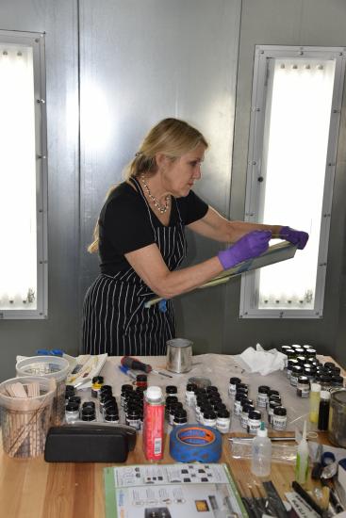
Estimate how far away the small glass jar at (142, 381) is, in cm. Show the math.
Endpoints: (142, 373), (142, 390)
True span ≈ 5.6 cm
Span in the image = 390 - 373 = 17 px
Focal length ≈ 510 px
Depth = focal length * true span / span in the image = 510 * 5.6 / 17 = 168.0 cm
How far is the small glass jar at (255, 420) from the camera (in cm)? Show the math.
Endpoints: (256, 409), (252, 434)
True span ≈ 7.2 cm
Span in the image = sqrt((256 - 252)^2 + (434 - 409)^2) = 25 px
Depth = focal length * true span / span in the image = 510 * 7.2 / 25 = 146.9 cm
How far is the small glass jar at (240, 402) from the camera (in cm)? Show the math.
Endpoints: (244, 393), (234, 413)
True span ≈ 7.0 cm
Span in the image = sqrt((244 - 234)^2 + (413 - 393)^2) = 22 px
Depth = focal length * true span / span in the image = 510 * 7.0 / 22 = 162.3 cm
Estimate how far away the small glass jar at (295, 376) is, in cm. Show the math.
Endpoints: (299, 365), (292, 385)
True span ≈ 7.5 cm
Span in the image = sqrt((299 - 292)^2 + (385 - 365)^2) = 21 px
Depth = focal length * true span / span in the image = 510 * 7.5 / 21 = 182.1 cm
